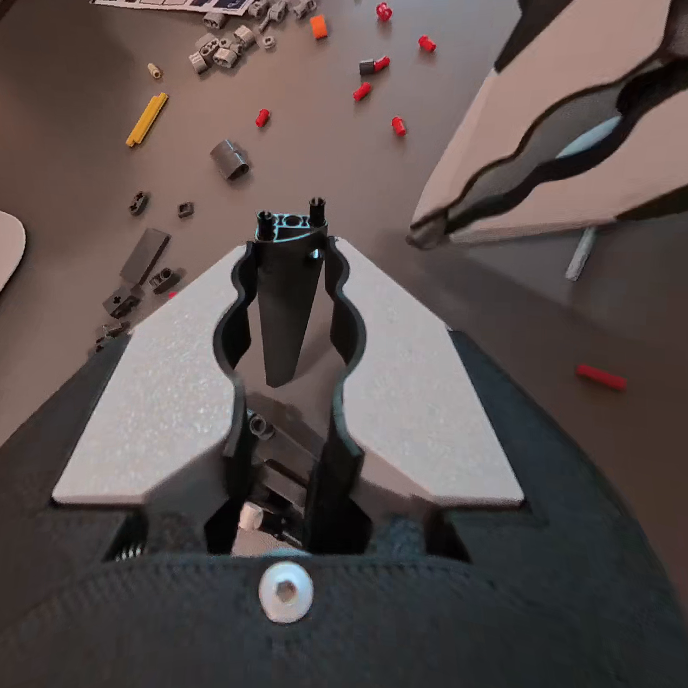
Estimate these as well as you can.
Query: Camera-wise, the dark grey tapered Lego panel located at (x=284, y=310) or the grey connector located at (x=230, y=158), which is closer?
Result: The dark grey tapered Lego panel.
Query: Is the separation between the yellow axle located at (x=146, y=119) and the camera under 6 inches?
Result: No.
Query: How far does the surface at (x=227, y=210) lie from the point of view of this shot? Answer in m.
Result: ~0.233 metres.
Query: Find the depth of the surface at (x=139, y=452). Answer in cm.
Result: ~6.8 centimetres.
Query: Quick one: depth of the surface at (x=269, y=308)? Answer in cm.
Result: ~15.7 centimetres.
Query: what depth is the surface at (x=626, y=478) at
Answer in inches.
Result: ~7.0 inches.
